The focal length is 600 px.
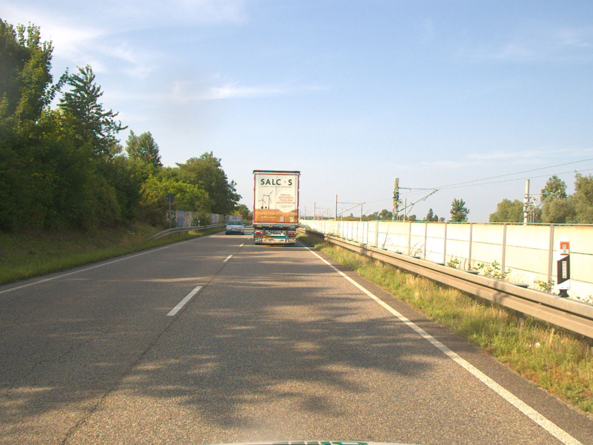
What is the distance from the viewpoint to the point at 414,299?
11.1m

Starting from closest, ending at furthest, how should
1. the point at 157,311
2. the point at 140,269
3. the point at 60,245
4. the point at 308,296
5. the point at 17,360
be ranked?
the point at 17,360
the point at 157,311
the point at 308,296
the point at 140,269
the point at 60,245

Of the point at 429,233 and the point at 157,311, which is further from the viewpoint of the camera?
the point at 429,233

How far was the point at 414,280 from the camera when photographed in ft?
43.2

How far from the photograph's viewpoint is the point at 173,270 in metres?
17.7

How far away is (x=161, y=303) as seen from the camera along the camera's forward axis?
35.2 feet

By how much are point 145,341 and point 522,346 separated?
15.1 feet

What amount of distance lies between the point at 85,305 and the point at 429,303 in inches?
235

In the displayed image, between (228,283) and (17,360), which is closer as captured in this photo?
(17,360)

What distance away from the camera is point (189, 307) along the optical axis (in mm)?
10289

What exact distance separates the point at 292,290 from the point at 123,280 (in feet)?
14.3

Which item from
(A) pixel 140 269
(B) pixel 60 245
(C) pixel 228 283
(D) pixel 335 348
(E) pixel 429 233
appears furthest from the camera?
(E) pixel 429 233

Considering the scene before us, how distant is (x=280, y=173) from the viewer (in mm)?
32438

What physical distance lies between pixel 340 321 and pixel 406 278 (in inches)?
227

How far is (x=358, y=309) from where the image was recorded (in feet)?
34.2

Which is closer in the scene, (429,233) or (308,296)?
(308,296)

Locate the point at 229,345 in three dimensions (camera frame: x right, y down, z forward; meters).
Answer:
(-0.83, 1.45, 7.39)

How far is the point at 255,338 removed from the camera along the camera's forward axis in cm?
772

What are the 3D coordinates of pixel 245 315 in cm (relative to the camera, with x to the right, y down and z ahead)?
(-82, 141, 953)

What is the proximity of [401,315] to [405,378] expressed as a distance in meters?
3.98

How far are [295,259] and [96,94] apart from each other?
22.2 metres

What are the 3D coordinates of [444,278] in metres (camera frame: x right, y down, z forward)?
(2.72, 0.98, 11.00)

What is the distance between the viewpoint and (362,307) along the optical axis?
423 inches
